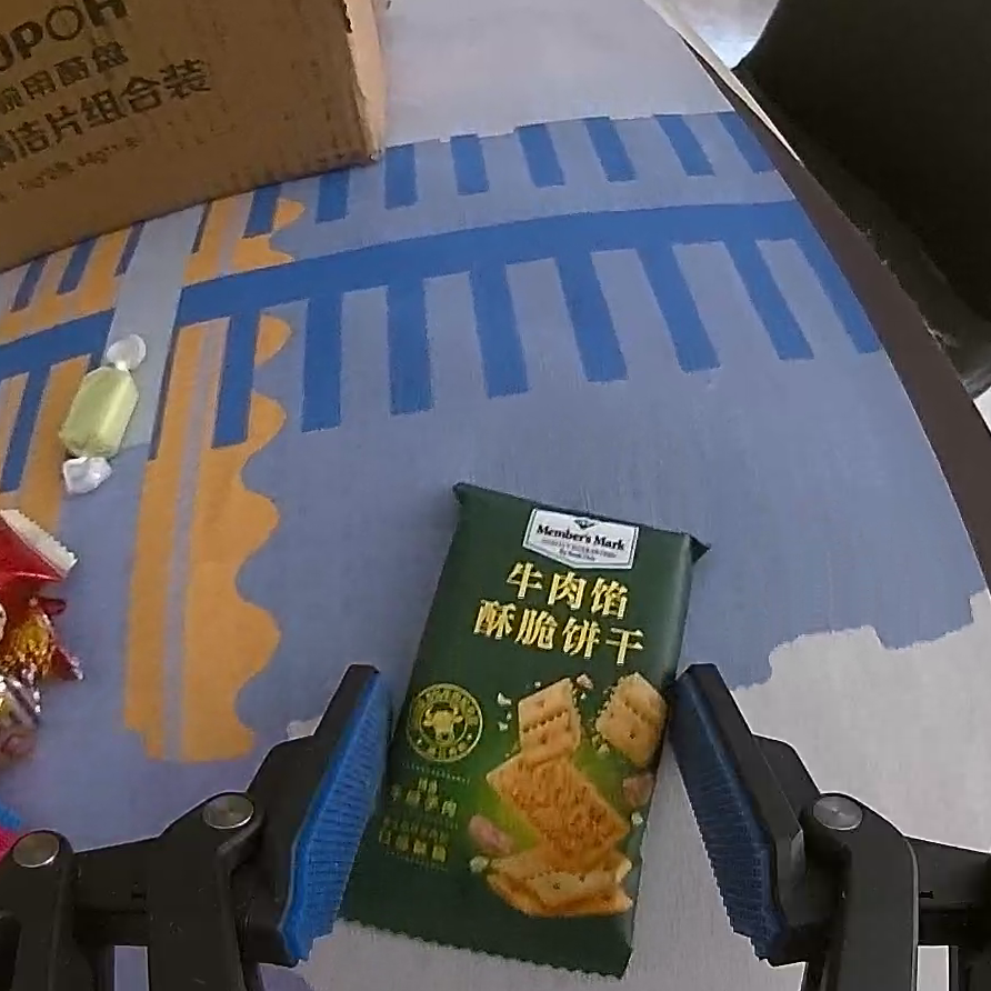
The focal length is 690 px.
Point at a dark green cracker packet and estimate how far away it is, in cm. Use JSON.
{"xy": [506, 837], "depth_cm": 10.6}
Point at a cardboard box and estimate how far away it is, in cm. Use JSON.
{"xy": [129, 19], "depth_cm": 13.2}
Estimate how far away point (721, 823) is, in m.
0.087
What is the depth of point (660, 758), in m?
0.118
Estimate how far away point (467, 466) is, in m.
0.150
